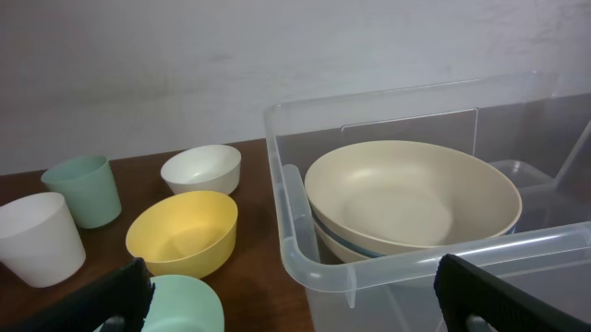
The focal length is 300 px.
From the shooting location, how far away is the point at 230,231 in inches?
12.49

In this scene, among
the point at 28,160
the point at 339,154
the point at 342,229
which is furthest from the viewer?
the point at 28,160

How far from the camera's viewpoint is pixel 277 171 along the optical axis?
0.240 m

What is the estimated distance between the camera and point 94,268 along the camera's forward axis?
1.136ft

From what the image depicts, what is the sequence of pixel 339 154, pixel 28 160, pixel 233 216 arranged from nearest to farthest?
pixel 233 216
pixel 339 154
pixel 28 160

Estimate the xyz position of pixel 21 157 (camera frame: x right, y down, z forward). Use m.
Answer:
(-0.547, -0.019, 0.590)

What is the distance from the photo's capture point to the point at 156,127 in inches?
23.64

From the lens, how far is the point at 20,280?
338mm

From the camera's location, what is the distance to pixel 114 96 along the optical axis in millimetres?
560

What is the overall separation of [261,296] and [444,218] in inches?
8.28

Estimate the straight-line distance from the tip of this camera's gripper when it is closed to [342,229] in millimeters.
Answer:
168

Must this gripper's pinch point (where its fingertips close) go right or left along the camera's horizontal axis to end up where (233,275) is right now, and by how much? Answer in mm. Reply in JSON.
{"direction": "left", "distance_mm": 67}

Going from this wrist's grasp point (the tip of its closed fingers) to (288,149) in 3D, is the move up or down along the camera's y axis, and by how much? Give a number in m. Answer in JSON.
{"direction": "up", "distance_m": 0.056}

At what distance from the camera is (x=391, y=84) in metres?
0.626

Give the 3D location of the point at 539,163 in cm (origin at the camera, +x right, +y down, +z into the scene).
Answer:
(34.2, -0.4, 41.8)

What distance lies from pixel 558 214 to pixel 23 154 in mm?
884

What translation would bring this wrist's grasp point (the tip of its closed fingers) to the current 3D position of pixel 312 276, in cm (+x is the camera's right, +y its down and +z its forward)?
(0.9, 2.3, 5.9)

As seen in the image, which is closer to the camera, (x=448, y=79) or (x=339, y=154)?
(x=339, y=154)

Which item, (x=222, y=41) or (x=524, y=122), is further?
(x=222, y=41)

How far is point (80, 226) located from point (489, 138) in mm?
590

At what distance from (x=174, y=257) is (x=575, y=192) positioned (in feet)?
1.622

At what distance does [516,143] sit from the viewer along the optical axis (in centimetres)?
43.8

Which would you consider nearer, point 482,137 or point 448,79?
point 482,137

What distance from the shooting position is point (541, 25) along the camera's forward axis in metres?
0.613

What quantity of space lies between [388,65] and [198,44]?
1.215ft

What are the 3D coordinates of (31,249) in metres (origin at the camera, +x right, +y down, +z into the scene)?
(-0.266, 0.083, 0.298)

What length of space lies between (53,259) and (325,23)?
536 millimetres
